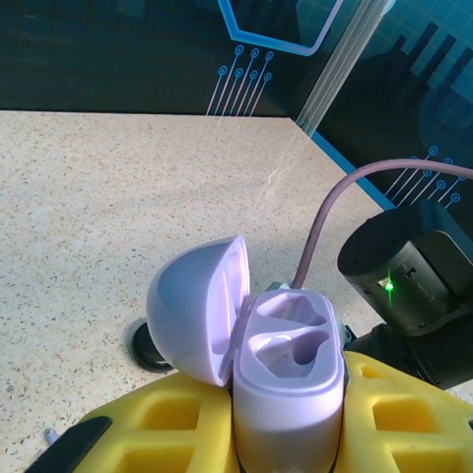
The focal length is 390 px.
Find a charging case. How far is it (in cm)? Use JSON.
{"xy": [275, 342], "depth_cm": 7.7}
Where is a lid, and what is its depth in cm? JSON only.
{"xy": [198, 295], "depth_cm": 6.5}
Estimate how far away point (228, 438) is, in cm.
6.0
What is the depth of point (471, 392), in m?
0.50
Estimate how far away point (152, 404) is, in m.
0.07
